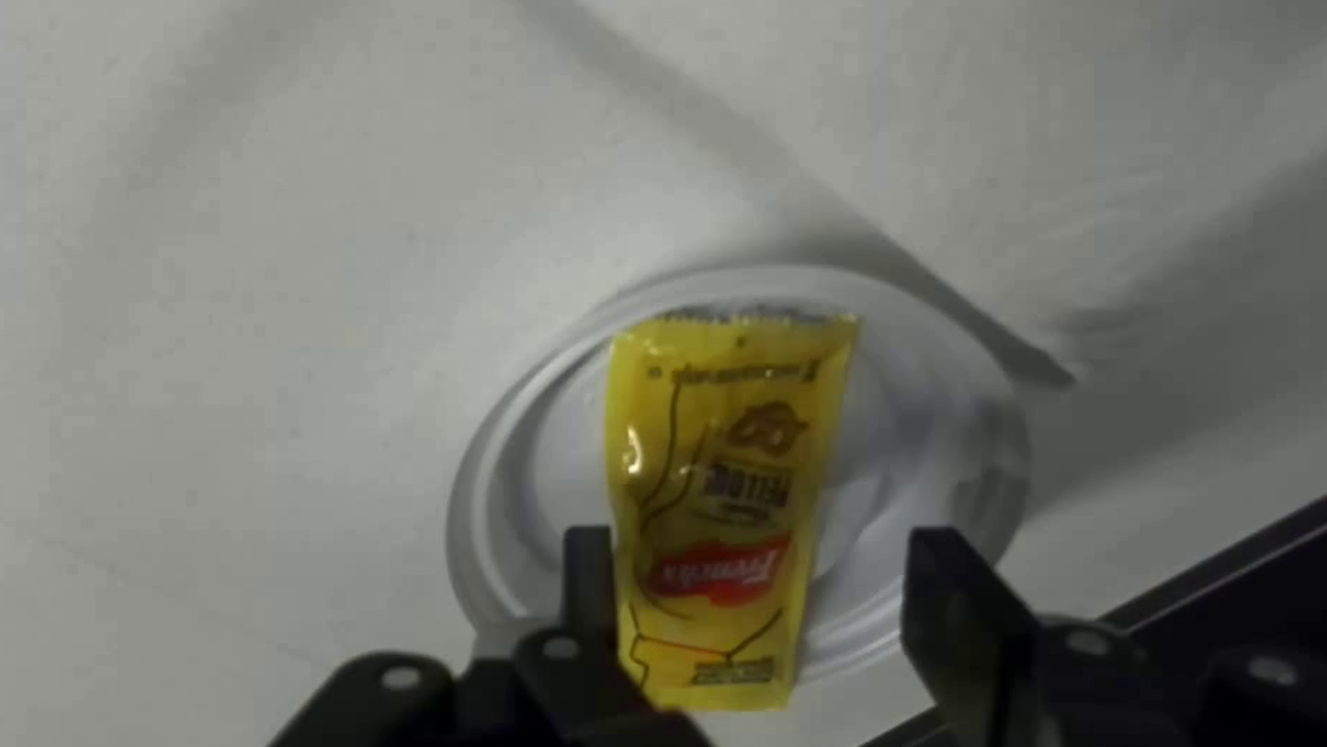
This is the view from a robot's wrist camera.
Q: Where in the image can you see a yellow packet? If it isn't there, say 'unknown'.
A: 728,486
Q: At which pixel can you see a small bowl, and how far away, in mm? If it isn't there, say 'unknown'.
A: 947,436, 179 millimetres
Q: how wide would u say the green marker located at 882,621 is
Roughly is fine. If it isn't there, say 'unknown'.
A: unknown
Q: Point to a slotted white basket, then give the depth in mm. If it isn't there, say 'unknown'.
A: unknown
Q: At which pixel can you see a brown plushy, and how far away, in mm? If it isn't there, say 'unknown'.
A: unknown
